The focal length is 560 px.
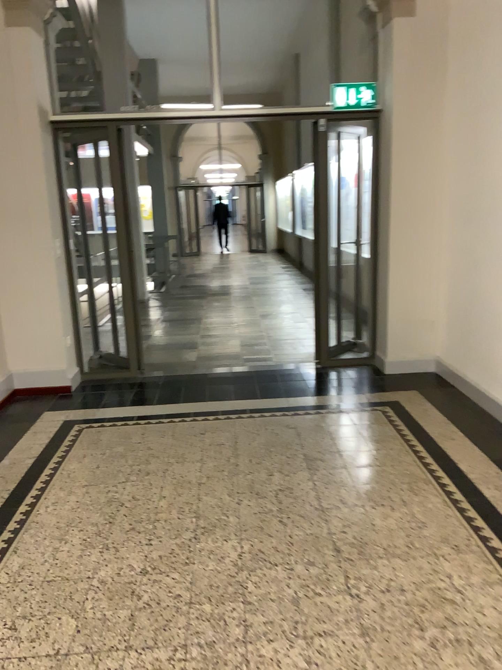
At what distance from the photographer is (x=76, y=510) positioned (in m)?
2.76

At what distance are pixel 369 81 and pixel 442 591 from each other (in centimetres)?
399

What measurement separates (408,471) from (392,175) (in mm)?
2466

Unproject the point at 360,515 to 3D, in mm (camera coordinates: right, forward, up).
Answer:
(510, 2611, -855)

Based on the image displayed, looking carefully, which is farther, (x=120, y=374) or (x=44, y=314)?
(x=120, y=374)

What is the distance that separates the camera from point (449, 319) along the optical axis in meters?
4.53

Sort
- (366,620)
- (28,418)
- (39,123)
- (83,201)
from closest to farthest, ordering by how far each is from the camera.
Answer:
(366,620) → (28,418) → (39,123) → (83,201)

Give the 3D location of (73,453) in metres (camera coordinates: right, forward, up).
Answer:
(-1.10, 3.43, -0.74)

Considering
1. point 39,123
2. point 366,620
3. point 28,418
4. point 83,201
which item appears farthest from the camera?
point 83,201

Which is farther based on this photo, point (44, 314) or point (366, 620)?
point (44, 314)

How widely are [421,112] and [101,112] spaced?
2.54 m

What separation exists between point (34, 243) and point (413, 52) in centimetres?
327

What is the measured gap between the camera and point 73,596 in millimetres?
2137

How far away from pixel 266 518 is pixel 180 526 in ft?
1.32

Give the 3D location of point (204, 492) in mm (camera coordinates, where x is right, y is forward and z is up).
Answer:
(-248, 2875, -820)

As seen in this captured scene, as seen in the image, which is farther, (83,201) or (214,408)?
(83,201)

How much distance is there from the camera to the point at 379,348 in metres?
4.88

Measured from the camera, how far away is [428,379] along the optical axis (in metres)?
4.57

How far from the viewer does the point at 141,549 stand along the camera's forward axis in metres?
2.41

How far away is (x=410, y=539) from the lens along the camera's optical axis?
242 cm

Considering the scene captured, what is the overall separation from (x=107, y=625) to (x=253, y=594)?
1.77ft

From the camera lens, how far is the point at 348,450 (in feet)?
10.9

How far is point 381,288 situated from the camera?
472 centimetres
